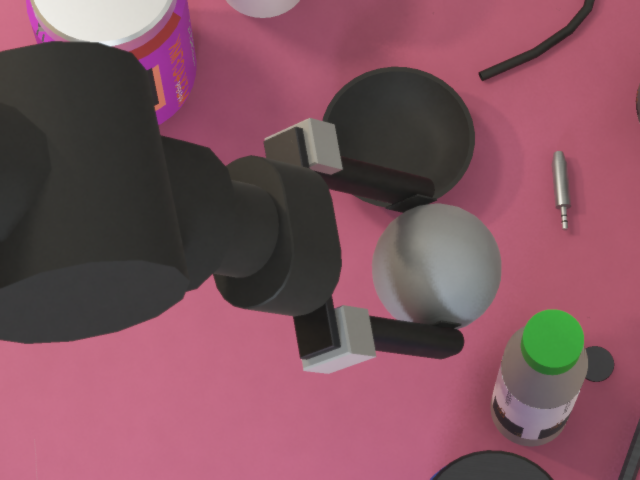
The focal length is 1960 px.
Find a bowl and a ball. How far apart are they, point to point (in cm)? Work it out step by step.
Bowl: pixel (404, 125), depth ~ 113.5 cm
Ball: pixel (436, 266), depth ~ 97.6 cm
Gap in the image plane ~ 8.0 cm
Depth gap = 113.5 - 97.6 = 15.9 cm
Total distance = sqrt(gap in the image plane**2 + depth gap**2) = sqrt(8.0**2 + 15.9**2) = 17.8 cm
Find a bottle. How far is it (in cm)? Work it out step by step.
Location: (539, 378)
Edges: (501, 364), (579, 390)
Size in pixels = sqrt((579 - 501)**2 + (390 - 364)**2) = 82 px
Real size ~ 4.2 cm
Distance from the camera = focal length * real size / size in pixels = 1960 * 4.2 / 82 = 100.4 cm
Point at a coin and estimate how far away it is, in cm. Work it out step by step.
Location: (599, 364)
Edges: (599, 346), (599, 381)
Size in pixels = 381 - 346 = 35 px
Real size ~ 2.0 cm
Distance from the camera = focal length * real size / size in pixels = 1960 * 2.0 / 35 = 112.0 cm
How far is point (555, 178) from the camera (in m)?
1.119
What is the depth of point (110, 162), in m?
0.772
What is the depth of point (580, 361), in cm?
98.1
